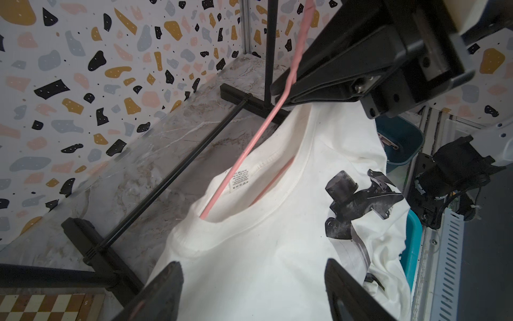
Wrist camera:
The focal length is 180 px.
- jaw tips to the white fabric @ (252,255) forward along the approach axis: 4.4 cm.
